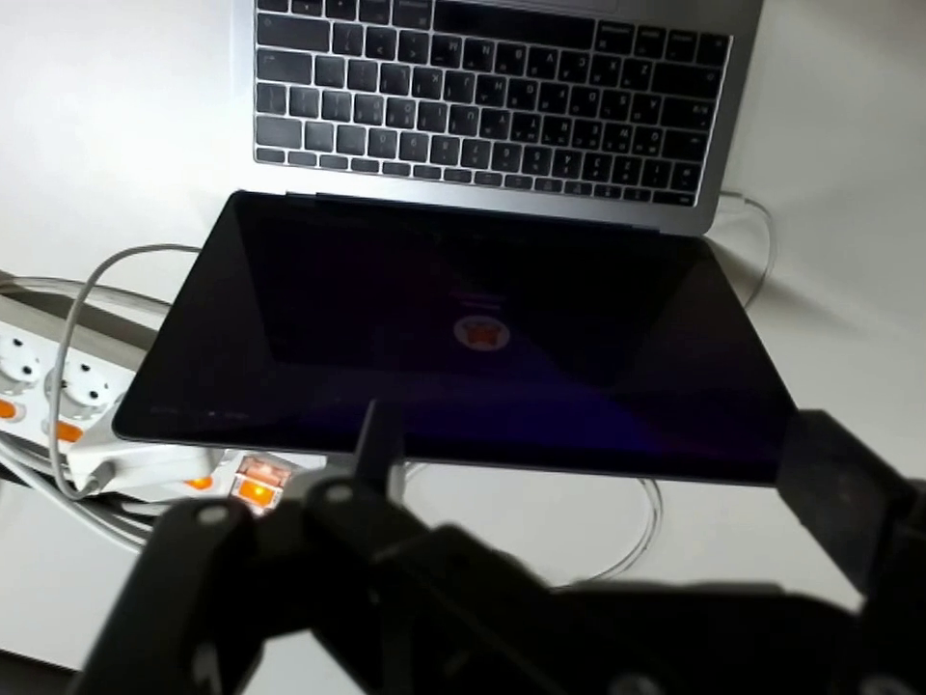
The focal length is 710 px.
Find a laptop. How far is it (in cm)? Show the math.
Location: (540, 107)
Edge pixels: (241, 118), (736, 118)
Apparent span = 736 − 241 = 495 px
Actual span ≈ 29.9 cm
Distance = focal length × actual span ÷ apparent span = 710 × 29.9 ÷ 495 = 42.9 cm
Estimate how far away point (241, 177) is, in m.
0.43
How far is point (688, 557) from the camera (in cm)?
55.9
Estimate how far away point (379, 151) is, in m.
0.43
